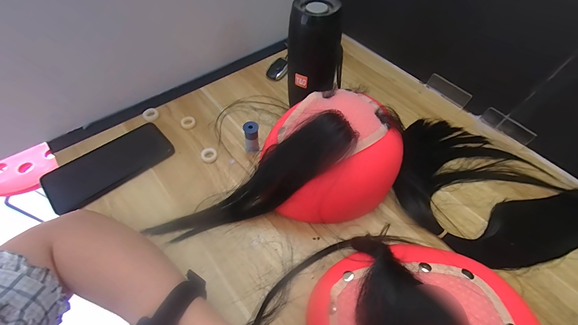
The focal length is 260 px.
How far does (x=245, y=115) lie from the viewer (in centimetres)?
44.3

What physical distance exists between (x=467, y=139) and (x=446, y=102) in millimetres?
90

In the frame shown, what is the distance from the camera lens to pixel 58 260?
0.237 m

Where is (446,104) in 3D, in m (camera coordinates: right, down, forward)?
(0.297, -0.109, 0.483)

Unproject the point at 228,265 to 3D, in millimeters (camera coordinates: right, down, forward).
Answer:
(-73, 124, 309)

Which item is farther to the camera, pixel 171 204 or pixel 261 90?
pixel 261 90

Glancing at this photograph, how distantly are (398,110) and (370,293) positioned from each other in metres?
0.356

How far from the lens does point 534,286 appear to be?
30.9cm

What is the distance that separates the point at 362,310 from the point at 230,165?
0.865 feet

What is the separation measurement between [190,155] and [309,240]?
219 mm

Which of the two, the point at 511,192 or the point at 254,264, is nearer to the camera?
the point at 254,264

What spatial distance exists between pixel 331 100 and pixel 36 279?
0.324m

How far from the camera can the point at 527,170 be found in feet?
1.336

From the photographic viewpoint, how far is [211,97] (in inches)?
17.96

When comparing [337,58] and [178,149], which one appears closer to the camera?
[337,58]

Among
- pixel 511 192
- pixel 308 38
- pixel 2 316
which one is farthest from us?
pixel 511 192

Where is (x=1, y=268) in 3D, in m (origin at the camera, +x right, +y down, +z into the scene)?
(-0.233, 0.086, 0.207)

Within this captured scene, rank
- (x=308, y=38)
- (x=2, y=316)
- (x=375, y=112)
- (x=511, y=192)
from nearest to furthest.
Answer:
(x=2, y=316) → (x=375, y=112) → (x=308, y=38) → (x=511, y=192)

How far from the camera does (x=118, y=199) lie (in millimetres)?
346

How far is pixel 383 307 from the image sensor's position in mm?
194

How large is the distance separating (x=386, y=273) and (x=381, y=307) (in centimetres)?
2.5

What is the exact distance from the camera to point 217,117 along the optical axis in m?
0.439

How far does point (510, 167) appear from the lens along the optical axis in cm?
41.0
